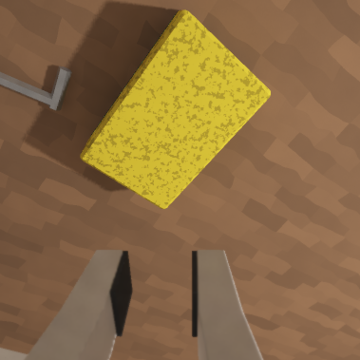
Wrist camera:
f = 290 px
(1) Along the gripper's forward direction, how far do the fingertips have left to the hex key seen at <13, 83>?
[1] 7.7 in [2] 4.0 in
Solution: 2
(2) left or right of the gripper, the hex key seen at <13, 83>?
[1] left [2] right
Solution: 1
